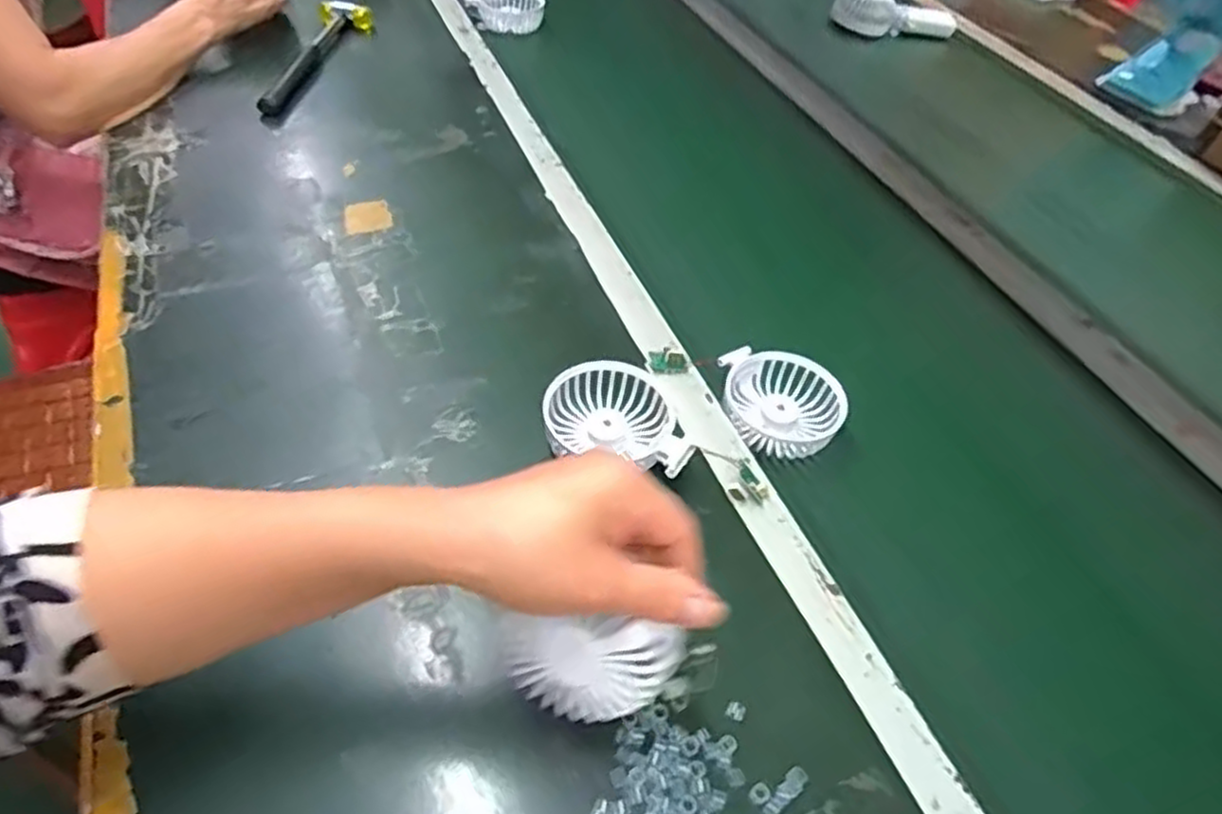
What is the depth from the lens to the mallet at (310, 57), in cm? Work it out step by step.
Opposite edges: (259, 116), (370, 9)
Physical size across the line of sight ≈ 17.6 cm
Size in the image = √((370 − 259)² + (116 − 9)²) = 154 px
Focal length ≈ 740 px
Distance = focal length × physical size / size in the image = 740 × 17.6 / 154 = 84.6 cm
